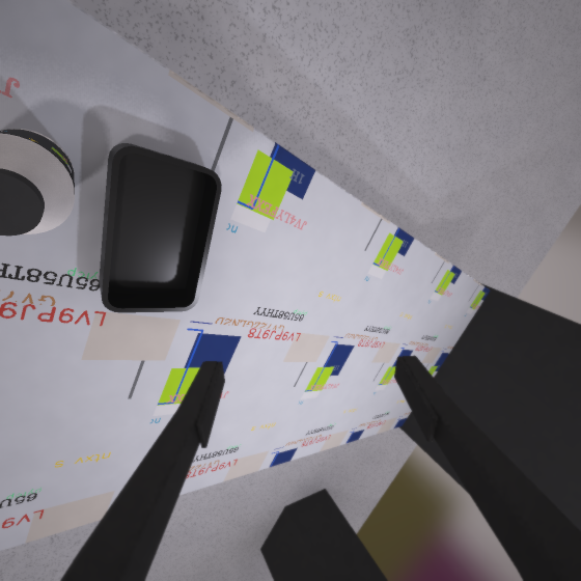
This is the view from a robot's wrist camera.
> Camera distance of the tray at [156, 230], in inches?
~12 inches
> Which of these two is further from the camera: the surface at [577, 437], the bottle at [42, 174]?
the surface at [577, 437]
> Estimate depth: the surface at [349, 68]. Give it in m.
~1.02 meters
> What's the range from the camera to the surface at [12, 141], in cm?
~16 centimeters
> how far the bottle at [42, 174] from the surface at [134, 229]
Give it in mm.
~145 millimeters
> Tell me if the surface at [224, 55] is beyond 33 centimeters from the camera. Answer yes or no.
yes
